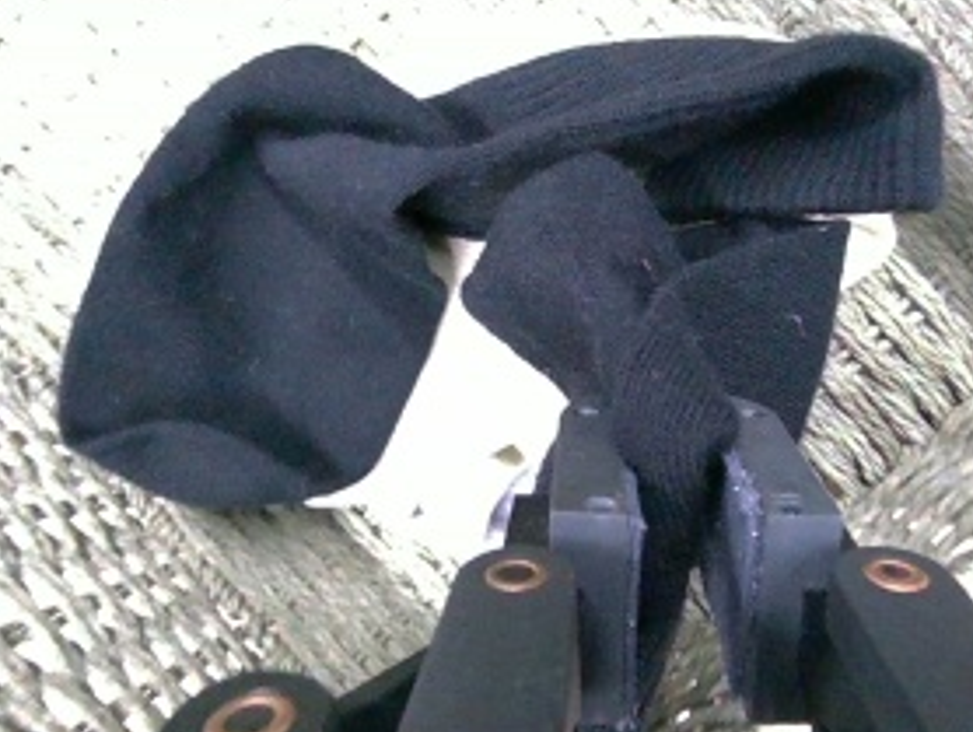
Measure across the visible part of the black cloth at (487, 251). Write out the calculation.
Physical size: about 13.3 cm
Edges: (179, 121), (814, 389)
Apparent size = sqrt((814 - 179)^2 + (389 - 121)^2) = 689 px
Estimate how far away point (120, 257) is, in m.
0.162
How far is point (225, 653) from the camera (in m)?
0.207
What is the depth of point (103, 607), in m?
0.185
